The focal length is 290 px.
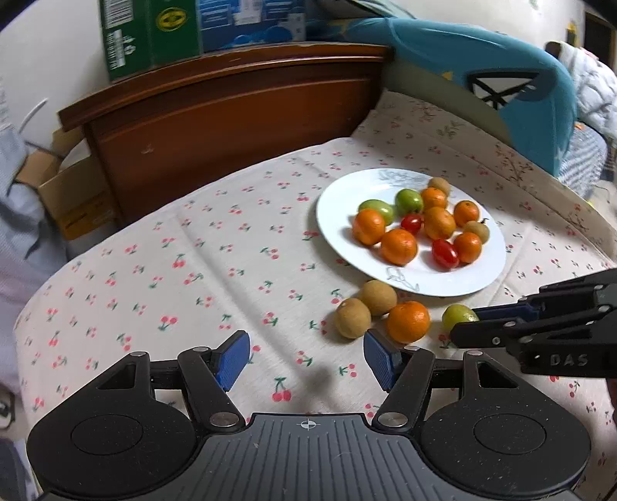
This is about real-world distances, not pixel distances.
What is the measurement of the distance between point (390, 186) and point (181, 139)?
0.889 feet

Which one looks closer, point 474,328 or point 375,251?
point 474,328

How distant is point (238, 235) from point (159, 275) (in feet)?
0.287

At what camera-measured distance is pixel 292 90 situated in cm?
35.3

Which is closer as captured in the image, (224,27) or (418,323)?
(418,323)

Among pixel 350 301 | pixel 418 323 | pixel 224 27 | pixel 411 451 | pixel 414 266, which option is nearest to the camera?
pixel 411 451

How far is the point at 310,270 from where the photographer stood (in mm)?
249

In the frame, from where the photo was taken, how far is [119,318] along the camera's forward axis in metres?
0.208

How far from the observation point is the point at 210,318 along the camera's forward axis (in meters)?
0.213

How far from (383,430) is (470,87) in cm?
42.0

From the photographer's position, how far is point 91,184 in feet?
1.230

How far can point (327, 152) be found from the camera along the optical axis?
1.319ft

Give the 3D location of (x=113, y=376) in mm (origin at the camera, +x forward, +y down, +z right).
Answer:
(70, 35, -61)

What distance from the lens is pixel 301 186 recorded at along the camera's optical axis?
0.341m

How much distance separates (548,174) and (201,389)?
41.2 cm

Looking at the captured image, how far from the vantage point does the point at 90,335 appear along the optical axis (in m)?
0.193

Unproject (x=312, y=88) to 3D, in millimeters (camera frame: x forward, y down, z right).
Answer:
(365, -260, 4)
